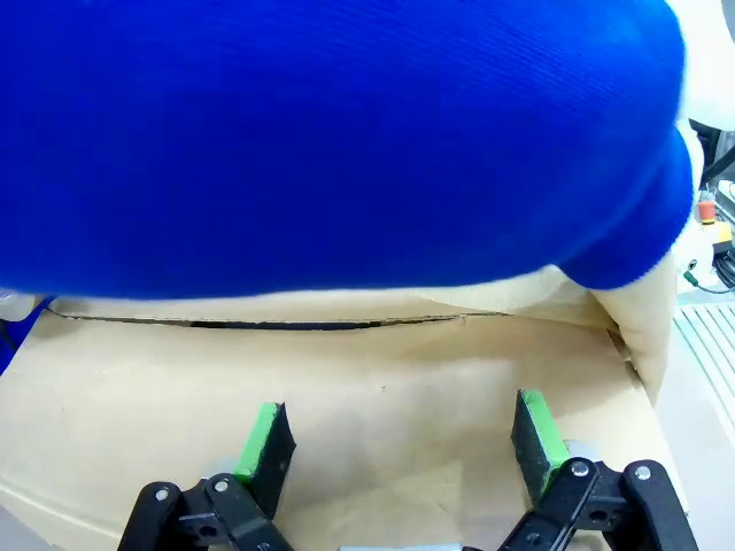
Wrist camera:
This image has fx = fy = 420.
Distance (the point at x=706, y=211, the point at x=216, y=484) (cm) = 76.4
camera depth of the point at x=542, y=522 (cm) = 6.9
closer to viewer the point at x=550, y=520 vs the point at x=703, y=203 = point at x=550, y=520
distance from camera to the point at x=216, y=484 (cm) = 8.5
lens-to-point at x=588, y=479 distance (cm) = 7.7
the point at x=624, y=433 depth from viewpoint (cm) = 15.7
